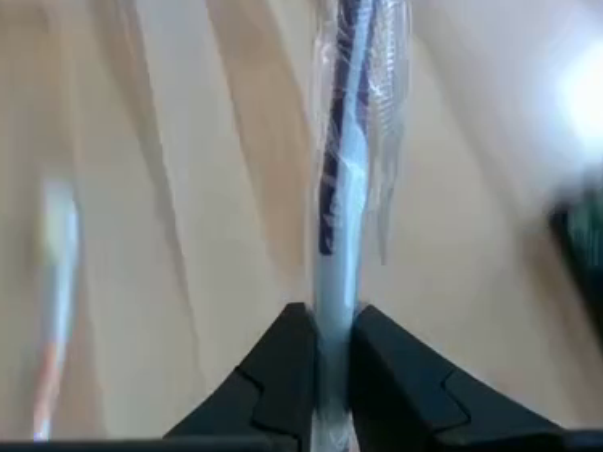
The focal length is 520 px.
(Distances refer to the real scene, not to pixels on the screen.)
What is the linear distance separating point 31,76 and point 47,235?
9.9 centimetres

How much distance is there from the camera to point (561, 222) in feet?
0.99

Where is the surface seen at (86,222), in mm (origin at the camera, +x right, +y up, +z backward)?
(-106, 2, -255)

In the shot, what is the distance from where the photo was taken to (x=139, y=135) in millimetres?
282

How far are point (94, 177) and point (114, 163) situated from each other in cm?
1.3

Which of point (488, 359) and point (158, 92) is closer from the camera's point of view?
point (488, 359)

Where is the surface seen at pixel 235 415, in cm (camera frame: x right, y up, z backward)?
(-0.8, -2.3, -6.1)

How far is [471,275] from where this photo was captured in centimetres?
27.7

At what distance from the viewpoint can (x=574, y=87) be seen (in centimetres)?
34.9

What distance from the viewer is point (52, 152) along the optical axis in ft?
0.88

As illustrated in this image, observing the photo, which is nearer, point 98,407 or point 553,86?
point 98,407

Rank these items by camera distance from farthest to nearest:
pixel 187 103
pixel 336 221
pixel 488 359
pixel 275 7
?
pixel 275 7
pixel 187 103
pixel 488 359
pixel 336 221

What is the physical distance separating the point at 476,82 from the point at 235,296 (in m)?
0.21

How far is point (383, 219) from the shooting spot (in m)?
0.28

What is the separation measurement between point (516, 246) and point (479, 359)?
70 millimetres

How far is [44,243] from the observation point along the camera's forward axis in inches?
9.73

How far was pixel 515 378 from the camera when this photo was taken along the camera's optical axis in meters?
0.26

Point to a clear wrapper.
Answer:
[349,134]
